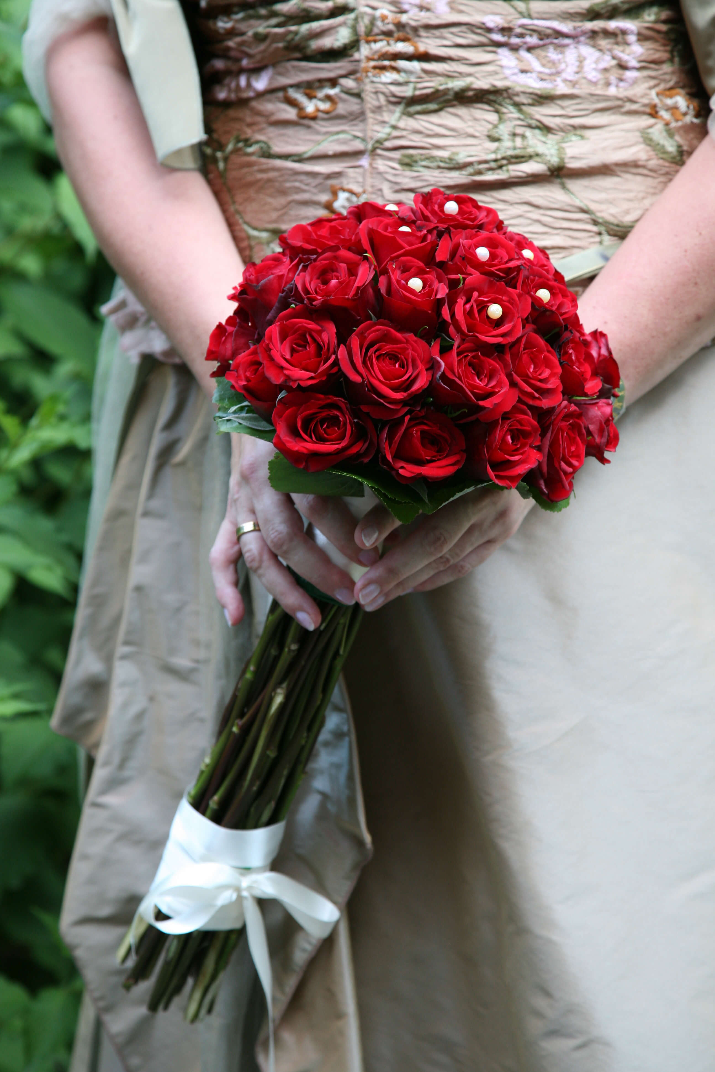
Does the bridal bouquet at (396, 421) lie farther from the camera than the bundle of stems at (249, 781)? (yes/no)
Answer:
No.
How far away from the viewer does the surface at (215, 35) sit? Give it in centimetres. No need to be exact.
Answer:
67 cm.
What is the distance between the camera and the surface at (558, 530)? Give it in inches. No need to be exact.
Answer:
24 in.
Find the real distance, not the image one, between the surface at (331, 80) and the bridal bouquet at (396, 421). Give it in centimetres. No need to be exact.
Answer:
28 cm.
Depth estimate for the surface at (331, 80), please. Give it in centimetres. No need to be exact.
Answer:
64 cm.
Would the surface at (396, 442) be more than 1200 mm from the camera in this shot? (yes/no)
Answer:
No.
